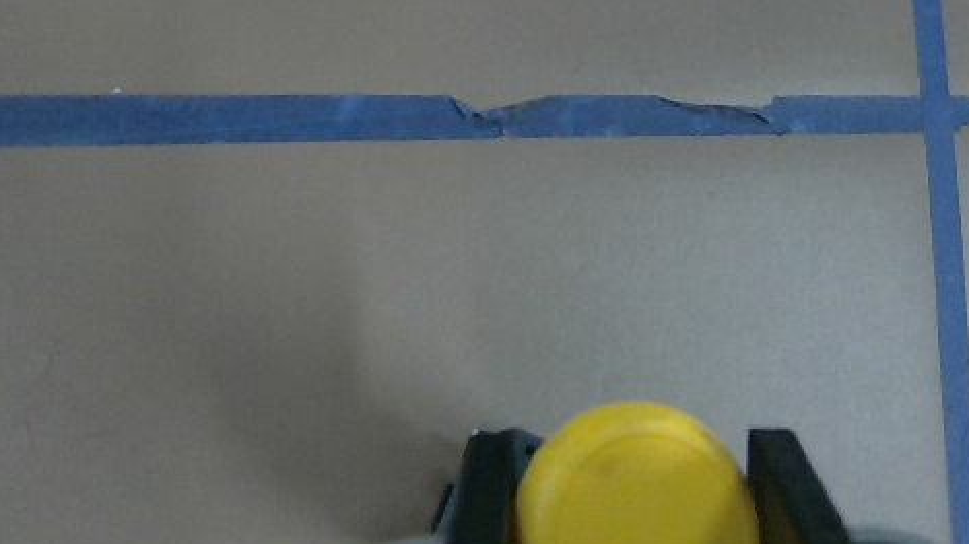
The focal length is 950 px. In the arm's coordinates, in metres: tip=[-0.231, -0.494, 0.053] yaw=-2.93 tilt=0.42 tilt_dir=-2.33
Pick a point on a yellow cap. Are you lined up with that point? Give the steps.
Yellow cap: at (633, 499)
Going straight down, the gripper lands at: (631, 496)
Gap right in the picture ≈ -0.009 m
Gap up in the picture ≈ 0.004 m
Picture right, in the arm's axes = (cos(yaw), sin(yaw)) = (cos(-2.93), sin(-2.93)) = (-0.978, -0.210)
Picture up, in the arm's axes = (-sin(yaw), cos(yaw)) = (0.210, -0.978)
Move = gap right × picture right + gap up × picture up = -0.009 × (-0.978, -0.210) + 0.004 × (0.210, -0.978) = (0.010, -0.002) m
Goal = tip + move = (-0.231, -0.494) + (0.010, -0.002) = (-0.221, -0.496) m
Distance to move = √(0.010² + (-0.002)²) = 0.010 m
Lined up (within 0.02 m)? 0.010 < 0.02, so yes
